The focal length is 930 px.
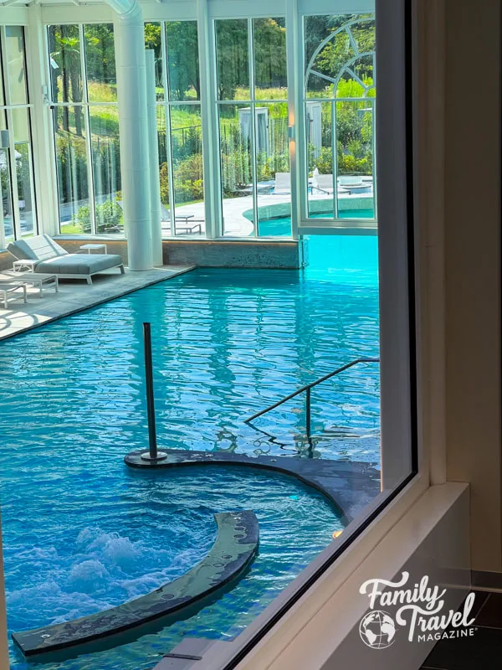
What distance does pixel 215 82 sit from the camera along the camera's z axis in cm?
1805

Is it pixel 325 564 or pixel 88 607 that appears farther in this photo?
pixel 88 607

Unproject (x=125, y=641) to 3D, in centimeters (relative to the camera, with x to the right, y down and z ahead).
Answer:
(-70, 171, 517)

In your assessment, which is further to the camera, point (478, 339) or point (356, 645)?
point (478, 339)

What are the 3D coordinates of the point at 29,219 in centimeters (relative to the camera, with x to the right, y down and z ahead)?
(-456, -239, 1908)

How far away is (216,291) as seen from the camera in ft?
52.6

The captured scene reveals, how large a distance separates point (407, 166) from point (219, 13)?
15725 millimetres

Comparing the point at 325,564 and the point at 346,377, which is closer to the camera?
the point at 325,564

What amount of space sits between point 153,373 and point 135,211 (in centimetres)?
703

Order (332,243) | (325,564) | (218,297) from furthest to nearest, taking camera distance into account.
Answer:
(332,243), (218,297), (325,564)

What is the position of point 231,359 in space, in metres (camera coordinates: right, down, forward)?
(-0.24, 0.30, 11.41)

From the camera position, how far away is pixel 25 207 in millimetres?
18922

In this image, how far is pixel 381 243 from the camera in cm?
290

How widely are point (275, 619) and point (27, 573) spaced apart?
14.3 ft

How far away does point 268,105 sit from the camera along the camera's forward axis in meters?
18.0

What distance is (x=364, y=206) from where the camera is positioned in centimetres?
1772

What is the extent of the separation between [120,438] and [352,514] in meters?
3.23

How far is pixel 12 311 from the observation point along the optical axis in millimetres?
14328

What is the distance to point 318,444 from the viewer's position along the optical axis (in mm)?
8219

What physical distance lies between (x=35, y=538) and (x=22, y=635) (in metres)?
1.51

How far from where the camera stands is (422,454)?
306cm

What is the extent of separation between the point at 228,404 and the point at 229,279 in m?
7.93

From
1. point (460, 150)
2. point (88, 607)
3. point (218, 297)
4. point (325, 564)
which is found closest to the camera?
point (325, 564)
